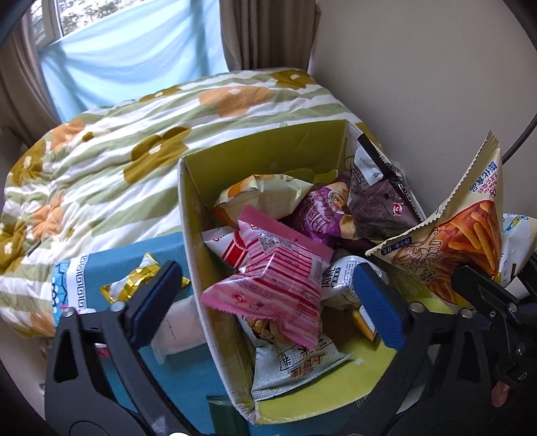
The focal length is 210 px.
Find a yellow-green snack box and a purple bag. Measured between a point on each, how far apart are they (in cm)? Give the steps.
Yellow-green snack box: pixel (268, 151), depth ≈ 27.6 cm
Purple bag: pixel (319, 215), depth ≈ 23.7 cm
Offset in the image plane ≈ 10.4 cm
Depth offset = 27.6 - 23.7 = 3.9 cm
Total distance = sqrt(offset in the image plane^2 + depth offset^2) = sqrt(10.4^2 + 3.9^2) = 11.1 cm
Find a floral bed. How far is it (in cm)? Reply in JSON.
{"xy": [134, 134], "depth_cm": 67.1}
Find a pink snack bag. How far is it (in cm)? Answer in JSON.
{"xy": [275, 278], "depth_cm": 16.3}
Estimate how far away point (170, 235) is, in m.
0.328
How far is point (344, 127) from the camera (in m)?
0.282
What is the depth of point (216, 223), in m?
0.262
